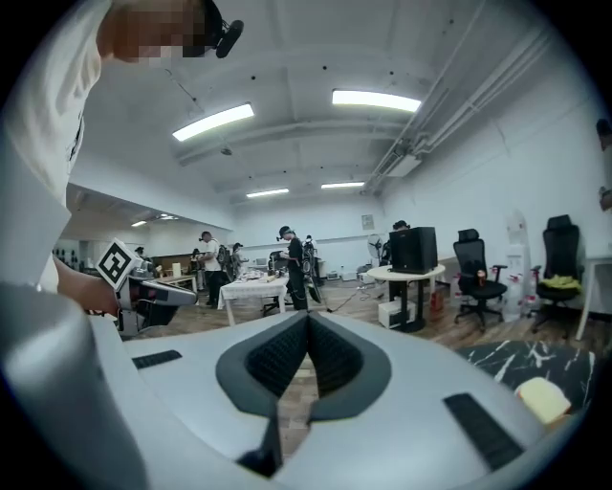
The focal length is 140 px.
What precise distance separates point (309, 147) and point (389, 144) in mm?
1900

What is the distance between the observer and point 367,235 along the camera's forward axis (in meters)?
4.90

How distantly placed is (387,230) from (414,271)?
3.87 meters

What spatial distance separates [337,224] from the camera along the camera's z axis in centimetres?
495.7

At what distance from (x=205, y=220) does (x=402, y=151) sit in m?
5.24

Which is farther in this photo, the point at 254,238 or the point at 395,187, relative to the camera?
the point at 254,238

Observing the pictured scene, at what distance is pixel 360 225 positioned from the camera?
4930 mm

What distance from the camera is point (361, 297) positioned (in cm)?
283.5

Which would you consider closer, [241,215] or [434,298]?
[434,298]

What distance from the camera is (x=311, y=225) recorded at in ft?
16.33

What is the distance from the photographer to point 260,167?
3431 mm

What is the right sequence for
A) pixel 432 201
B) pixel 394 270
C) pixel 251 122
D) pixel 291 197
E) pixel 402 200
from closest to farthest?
pixel 394 270, pixel 251 122, pixel 432 201, pixel 402 200, pixel 291 197

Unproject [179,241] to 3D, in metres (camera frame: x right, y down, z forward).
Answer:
(-4.199, -0.062, 3.814)

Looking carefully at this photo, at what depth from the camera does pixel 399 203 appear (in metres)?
3.84

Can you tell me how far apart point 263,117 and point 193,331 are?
149.43 inches

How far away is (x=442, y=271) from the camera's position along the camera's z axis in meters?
1.17

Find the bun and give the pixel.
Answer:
[544,396]

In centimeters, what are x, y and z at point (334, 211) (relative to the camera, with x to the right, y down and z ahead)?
(92.2, -114.4, 497.6)
